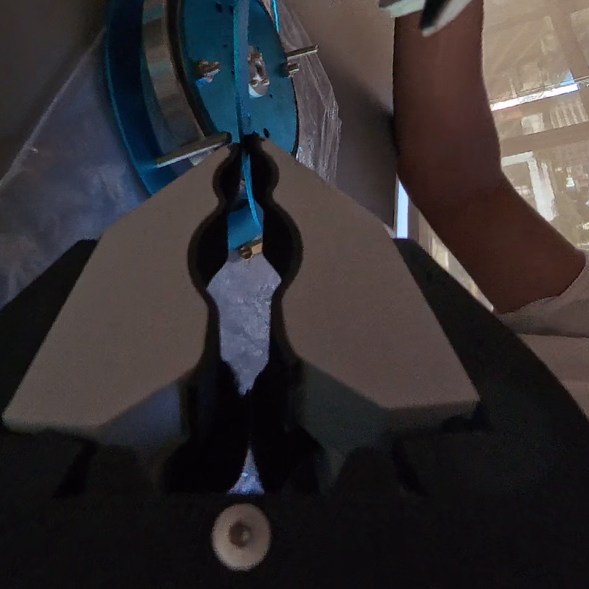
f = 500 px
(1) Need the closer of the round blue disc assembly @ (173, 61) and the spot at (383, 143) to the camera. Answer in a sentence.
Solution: Between the round blue disc assembly @ (173, 61) and the spot at (383, 143), the one closer to the camera is the round blue disc assembly @ (173, 61).
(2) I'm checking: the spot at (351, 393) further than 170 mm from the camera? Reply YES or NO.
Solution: NO
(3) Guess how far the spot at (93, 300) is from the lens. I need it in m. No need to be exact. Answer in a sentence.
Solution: The distance from the camera to the spot at (93, 300) is 0.08 m.
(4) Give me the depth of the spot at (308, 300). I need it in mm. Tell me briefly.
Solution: The spot at (308, 300) sits 85 mm from the camera.
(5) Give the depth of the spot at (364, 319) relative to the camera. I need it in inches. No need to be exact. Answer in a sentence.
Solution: The z-distance from the camera to the spot at (364, 319) is 3 in.
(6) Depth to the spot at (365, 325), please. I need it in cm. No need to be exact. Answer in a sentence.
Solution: Seen from the camera, the spot at (365, 325) lies at a depth of 8 cm.
